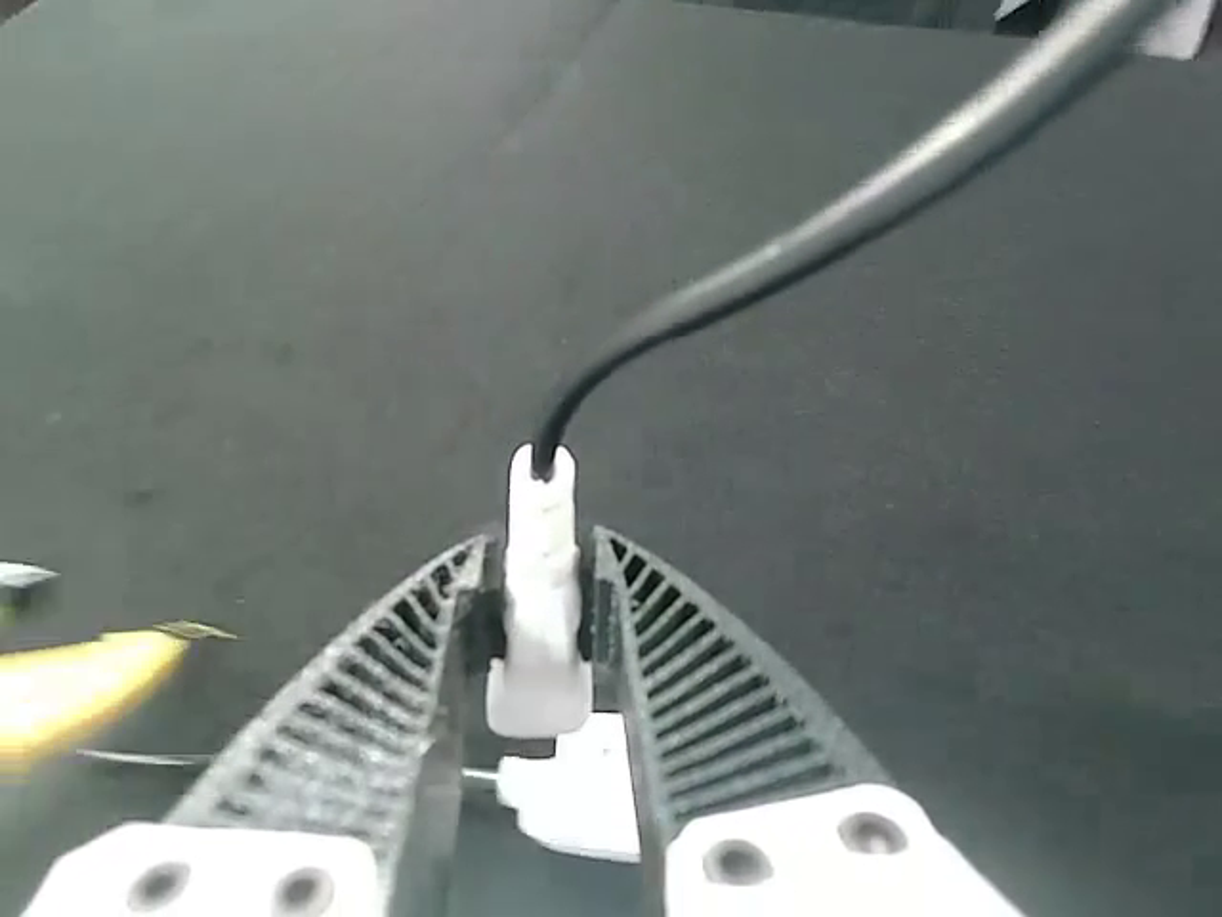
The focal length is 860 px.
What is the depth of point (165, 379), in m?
0.344
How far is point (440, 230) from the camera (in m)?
0.370
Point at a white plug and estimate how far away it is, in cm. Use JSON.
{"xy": [541, 688], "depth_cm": 13.3}
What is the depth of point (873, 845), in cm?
7.8
